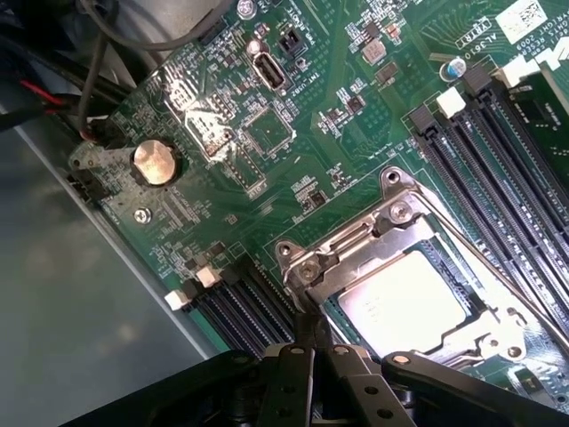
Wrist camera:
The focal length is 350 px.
Does the cpu fit in 0.02 metres of space side to side? Answer: No.
I want to know how far the green motherboard is from the camera. Measure in m. Answer: 0.148 metres.
